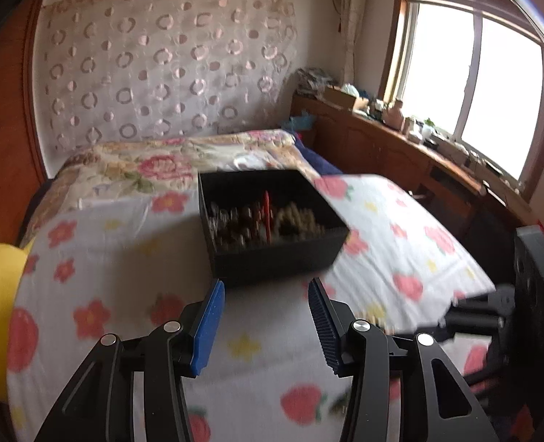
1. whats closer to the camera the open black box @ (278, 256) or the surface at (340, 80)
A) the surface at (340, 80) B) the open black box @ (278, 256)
B) the open black box @ (278, 256)
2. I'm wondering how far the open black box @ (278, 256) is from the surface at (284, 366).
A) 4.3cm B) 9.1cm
B) 9.1cm
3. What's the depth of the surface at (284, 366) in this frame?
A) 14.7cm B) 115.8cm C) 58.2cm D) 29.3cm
A) 14.7cm
